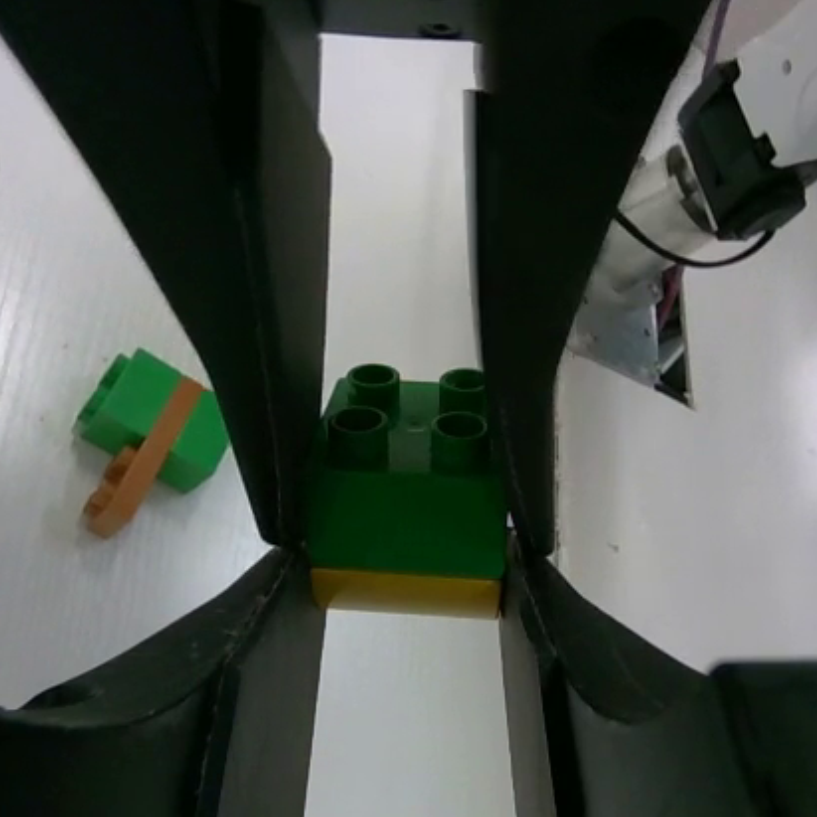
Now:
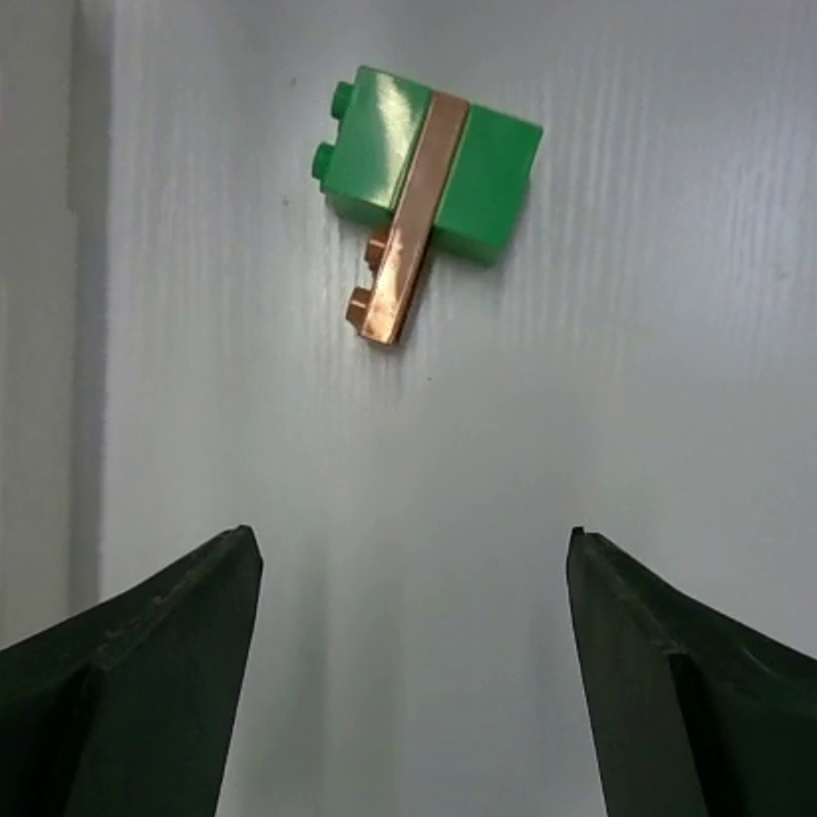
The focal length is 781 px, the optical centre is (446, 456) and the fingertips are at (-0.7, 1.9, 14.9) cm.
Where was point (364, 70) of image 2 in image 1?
[140, 351]
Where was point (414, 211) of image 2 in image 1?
[158, 440]
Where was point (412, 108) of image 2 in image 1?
[168, 380]
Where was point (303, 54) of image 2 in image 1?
[78, 332]
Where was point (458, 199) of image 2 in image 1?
[188, 439]
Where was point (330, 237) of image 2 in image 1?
[72, 453]
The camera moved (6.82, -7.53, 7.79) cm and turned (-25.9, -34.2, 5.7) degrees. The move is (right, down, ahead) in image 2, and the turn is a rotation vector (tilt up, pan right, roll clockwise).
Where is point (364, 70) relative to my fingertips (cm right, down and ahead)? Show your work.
In image 1: (140, 351)
Lens distortion: small
Corrected for the turn = (140, 351) rotated by (25.9, 34.2, -5.7) degrees = (591, -41)
Shift in x = 591 - 364 = 227 px
Pixels from centre = 591 - 446 = 145 px
Depth = (focal length * move right - pixels from centre * move ahead) / shift = (781 * 6.82 - 145 * 7.79) / 227 = (5326.42 - 1129.55) / 227 = 4196.87 / 227 = 18.5 cm
Right of the camera = (x - centre x) * depth / focal length = (364 - 446) * 18.5 / 781 = -1.9 cm
Down from the camera = (y - centre y) * depth / focal length = (70 - 456) * 18.5 / 781 = -9.1 cm
From the fingertips = (right, down, depth) - fingertips = (-1.9, -9.1, 18.5) - (-0.7, 1.9, 14.9) = (-1.2, -11.0, 3.6) cm
Between the fingers? no
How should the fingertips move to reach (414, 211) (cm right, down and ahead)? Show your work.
In image 1: (158, 440)
Lens distortion: small
Corrected for the turn = (158, 440) rotated by (25.9, 34.2, -5.7) degrees = (623, 61)
Shift in x = 623 - 414 = 209 px
Pixels from centre = 623 - 446 = 177 px
Depth = (focal length * move right - pixels from centre * move ahead) / shift = (781 * 6.82 - 177 * 7.79) / 209 = (5326.42 - 1378.83) / 209 = 3947.59 / 209 = 18.9 cm
Right of the camera = (x - centre x) * depth / focal length = (414 - 446) * 18.9 / 781 = -0.8 cm
Down from the camera = (y - centre y) * depth / focal length = (211 - 456) * 18.9 / 781 = -5.9 cm
From the fingertips = (right, down, depth) - fingertips = (-0.8, -5.9, 18.9) - (-0.7, 1.9, 14.9) = (-0.1, -7.8, 4.0) cm
Between the fingers? no
